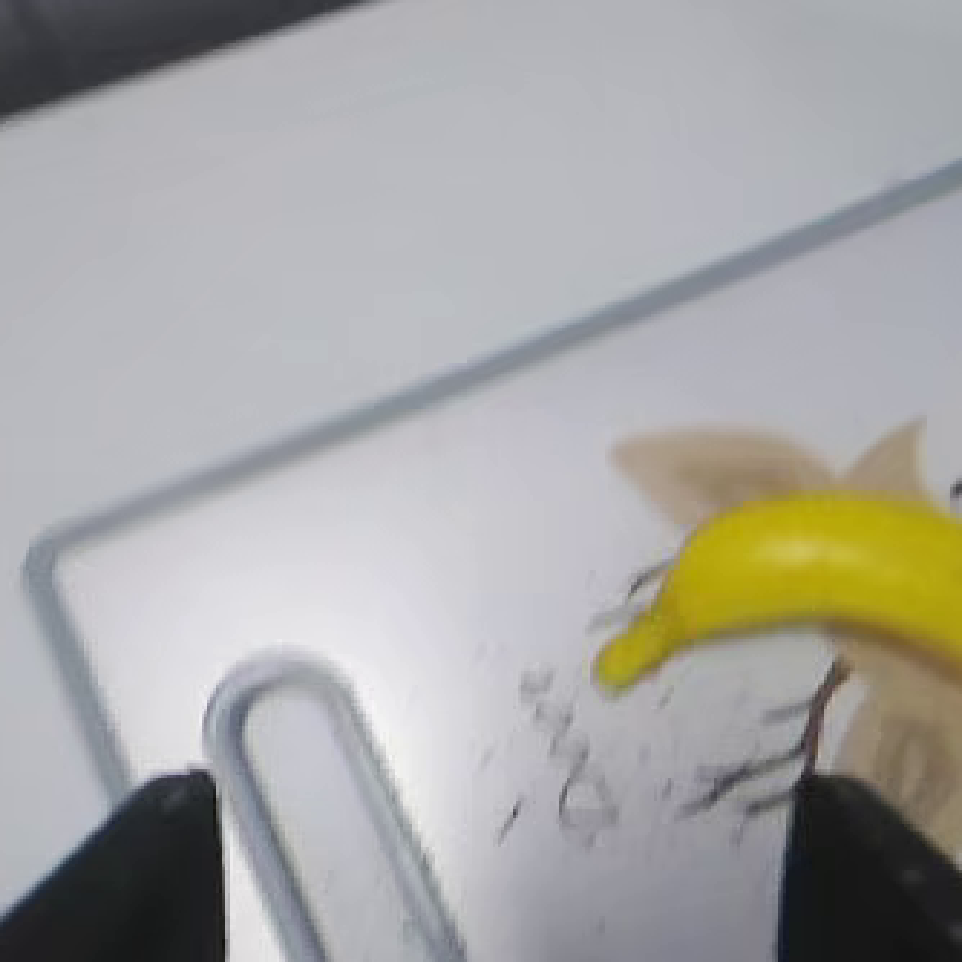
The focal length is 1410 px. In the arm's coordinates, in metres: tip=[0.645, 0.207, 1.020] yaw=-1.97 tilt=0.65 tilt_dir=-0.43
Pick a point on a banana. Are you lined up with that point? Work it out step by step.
Banana: at (905, 574)
Spot straight below the gripper: (461, 910)
Error right in the picture ≈ 0.106 m
Error up in the picture ≈ 0.080 m
Picture right, in the arm's axes = (cos(yaw), sin(yaw)) = (cos(-1.97), sin(-1.97)) = (-0.389, -0.921)
Picture up, in the arm's axes = (-sin(yaw), cos(yaw)) = (0.921, -0.389)
Move = error right × picture right + error up × picture up = 0.106 × (-0.389, -0.921) + 0.080 × (0.921, -0.389) = (0.032, -0.129) m
Target = tip + move = (0.645, 0.207) + (0.032, -0.129) = (0.677, 0.078) m
Length of the move = √(0.032² + (-0.129)²) = 0.133 m
Lined up (within 0.02 m)? 0.133 ≥ 0.02, so no
